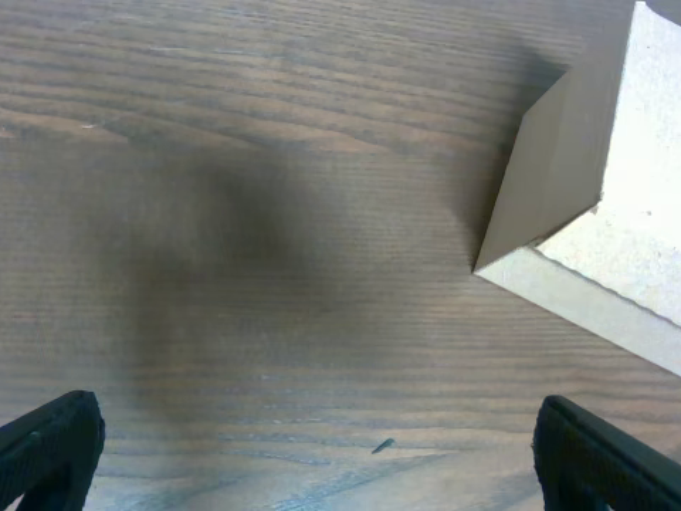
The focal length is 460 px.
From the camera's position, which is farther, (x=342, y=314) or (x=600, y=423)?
(x=342, y=314)

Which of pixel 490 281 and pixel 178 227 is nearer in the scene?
pixel 178 227

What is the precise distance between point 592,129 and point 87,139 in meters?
0.265

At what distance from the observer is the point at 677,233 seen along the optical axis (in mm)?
194

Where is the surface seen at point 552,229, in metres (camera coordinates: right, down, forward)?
(0.097, -0.012, 0.218)

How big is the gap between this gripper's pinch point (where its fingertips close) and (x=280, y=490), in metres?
0.154

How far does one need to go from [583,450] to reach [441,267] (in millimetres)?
206

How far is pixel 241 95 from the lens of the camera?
28.9 centimetres

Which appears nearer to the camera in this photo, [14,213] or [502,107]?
[14,213]

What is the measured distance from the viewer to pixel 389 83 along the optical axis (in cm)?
32.0

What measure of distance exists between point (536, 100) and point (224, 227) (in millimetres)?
250

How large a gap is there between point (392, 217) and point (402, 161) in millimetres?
42

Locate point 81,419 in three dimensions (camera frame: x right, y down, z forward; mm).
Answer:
(-52, 33, 89)

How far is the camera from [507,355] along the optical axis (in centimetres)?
27.6

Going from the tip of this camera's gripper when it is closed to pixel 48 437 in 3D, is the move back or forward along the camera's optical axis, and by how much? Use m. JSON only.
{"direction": "back", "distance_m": 0.018}

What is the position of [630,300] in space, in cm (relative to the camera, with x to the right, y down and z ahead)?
(14.8, 2.3, 24.2)

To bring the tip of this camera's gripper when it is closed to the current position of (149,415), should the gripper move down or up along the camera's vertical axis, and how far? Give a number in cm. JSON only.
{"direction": "down", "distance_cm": 4.4}

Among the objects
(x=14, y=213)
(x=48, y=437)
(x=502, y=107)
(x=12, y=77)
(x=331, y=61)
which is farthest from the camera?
(x=502, y=107)

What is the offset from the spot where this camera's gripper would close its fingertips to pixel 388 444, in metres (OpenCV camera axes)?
(0.031, 0.066, 0.148)

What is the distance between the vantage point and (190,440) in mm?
221

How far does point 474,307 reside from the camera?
281mm

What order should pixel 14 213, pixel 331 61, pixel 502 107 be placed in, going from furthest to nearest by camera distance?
pixel 502 107, pixel 331 61, pixel 14 213

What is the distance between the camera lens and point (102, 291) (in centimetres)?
23.2

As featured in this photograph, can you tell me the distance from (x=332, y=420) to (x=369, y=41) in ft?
0.835

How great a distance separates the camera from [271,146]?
282mm

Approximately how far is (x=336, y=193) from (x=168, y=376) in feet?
0.465

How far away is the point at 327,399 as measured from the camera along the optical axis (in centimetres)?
24.3
